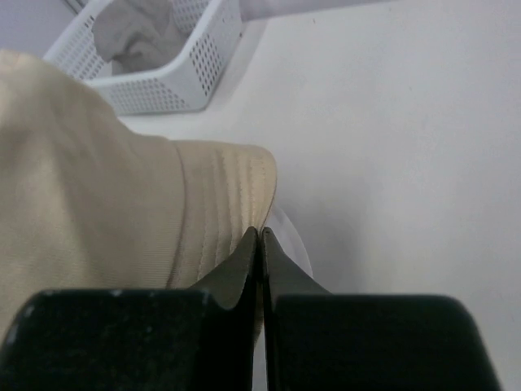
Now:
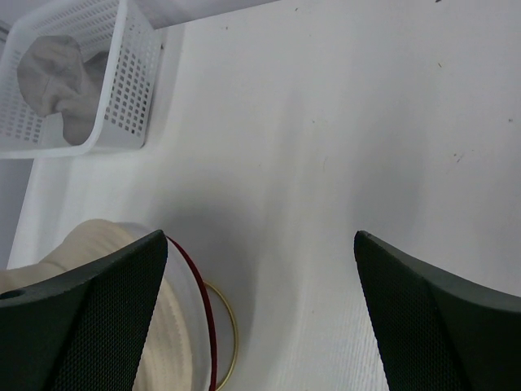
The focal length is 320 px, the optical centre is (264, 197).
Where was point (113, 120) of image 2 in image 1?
[193, 62]
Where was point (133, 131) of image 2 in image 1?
[203, 86]
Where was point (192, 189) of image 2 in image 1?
[259, 146]
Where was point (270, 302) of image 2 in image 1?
[355, 257]
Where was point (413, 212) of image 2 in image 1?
out of view
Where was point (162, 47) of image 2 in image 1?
[241, 35]
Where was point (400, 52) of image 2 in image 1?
[504, 37]
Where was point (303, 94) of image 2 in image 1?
[397, 67]
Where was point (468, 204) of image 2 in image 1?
out of view
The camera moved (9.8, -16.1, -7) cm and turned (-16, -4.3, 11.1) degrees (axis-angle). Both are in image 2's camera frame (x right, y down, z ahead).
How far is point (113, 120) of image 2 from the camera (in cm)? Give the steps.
In image 1: (193, 62)
Lens distortion: small
With the camera's turn undone = (193, 62) rotated by (16, 4.3, -11.1) degrees = (170, -38)
Shift in y = -38 − 120 = -158 px
Pixels from centre = -38 − 197 = -235 px
Depth = (focal length × move down − pixels from centre × move ahead) / shift = (320 × (-16.1) − (-235) × (-7)) / (-158) = (-5152 − 1645) / (-158) = -6797 / (-158) = 43.0 cm
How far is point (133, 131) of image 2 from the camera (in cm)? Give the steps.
In image 1: (203, 86)
Lens distortion: small
With the camera's turn undone = (203, 86) rotated by (16, 4.3, -11.1) degrees = (188, -10)
Shift in y = -10 − 131 = -141 px
Pixels from centre = -10 − 197 = -207 px
Depth = (focal length × move down − pixels from centre × move ahead) / shift = (320 × (-16.1) − (-207) × (-7)) / (-141) = (-5152 − 1449) / (-141) = -6601 / (-141) = 46.8 cm
